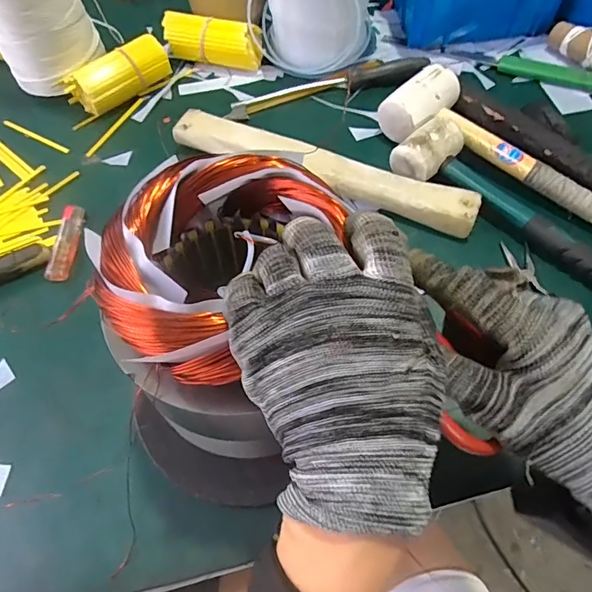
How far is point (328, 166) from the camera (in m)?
0.470
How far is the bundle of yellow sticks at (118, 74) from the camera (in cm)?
56.7
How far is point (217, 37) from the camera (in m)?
0.578
